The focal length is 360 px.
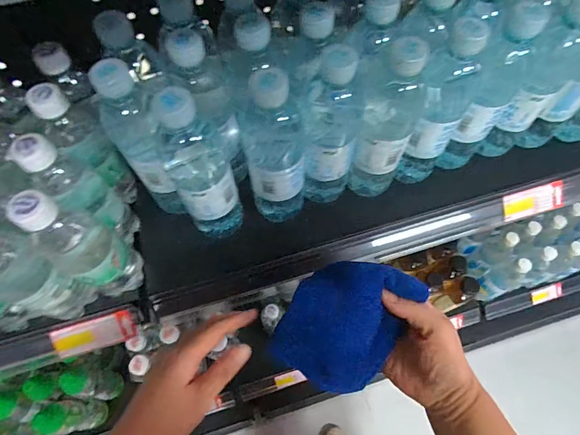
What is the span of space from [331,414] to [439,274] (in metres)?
0.65

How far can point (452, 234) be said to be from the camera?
53.1cm

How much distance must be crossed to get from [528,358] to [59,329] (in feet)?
5.49

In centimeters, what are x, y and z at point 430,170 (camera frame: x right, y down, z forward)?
(19.6, -6.6, 50.3)

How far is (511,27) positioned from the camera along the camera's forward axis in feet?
1.14

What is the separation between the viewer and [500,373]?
1530mm

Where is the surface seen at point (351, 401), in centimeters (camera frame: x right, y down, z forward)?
(20.8, 61.8, 121.7)

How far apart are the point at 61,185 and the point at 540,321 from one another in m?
1.63

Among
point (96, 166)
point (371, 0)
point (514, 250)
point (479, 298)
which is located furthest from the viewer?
point (479, 298)

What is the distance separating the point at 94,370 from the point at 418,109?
84.9 centimetres

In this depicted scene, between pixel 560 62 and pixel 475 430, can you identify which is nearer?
pixel 475 430

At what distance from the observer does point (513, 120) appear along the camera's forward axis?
1.471 ft

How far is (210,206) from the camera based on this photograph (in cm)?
39.1

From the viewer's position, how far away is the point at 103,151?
41.1 cm

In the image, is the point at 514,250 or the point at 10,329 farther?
the point at 514,250

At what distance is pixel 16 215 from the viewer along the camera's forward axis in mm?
286

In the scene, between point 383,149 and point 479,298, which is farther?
point 479,298

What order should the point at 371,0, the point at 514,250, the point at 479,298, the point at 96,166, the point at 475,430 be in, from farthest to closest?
1. the point at 479,298
2. the point at 514,250
3. the point at 96,166
4. the point at 371,0
5. the point at 475,430

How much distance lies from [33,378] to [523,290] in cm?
123.3

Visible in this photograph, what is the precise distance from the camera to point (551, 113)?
0.46 meters

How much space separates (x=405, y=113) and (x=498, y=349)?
1554 mm

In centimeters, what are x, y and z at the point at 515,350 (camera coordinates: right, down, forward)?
(93.5, 55.2, 149.6)

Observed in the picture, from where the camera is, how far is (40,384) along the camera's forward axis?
0.80m
